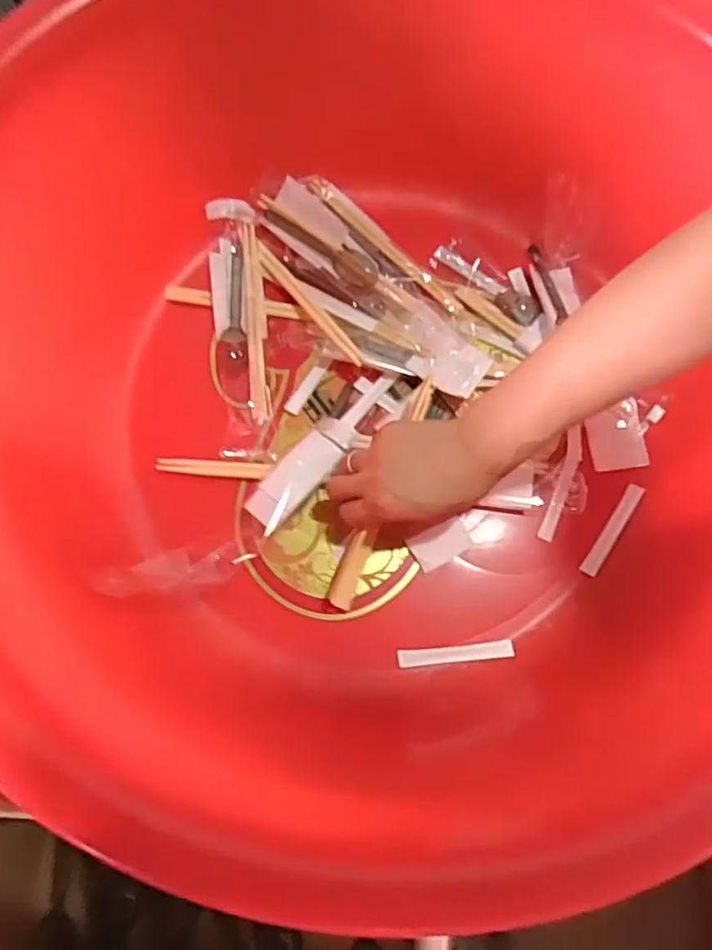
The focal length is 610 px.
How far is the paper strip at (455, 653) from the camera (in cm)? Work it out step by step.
Endpoints: (396, 661), (514, 648)
Actual size ≈ 9.3 cm
Apparent size = √((514 - 396)² + (661 - 648)²) = 119 px
Distance = focal length × actual size / apparent size = 610 × 9.3 / 119 = 47.7 cm
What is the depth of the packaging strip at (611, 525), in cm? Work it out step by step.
Endpoints: (639, 485), (585, 576)
Actual size ≈ 8.9 cm
Apparent size = √((639 - 585)² + (576 - 485)²) = 106 px
Distance = focal length × actual size / apparent size = 610 × 8.9 / 106 = 51.2 cm
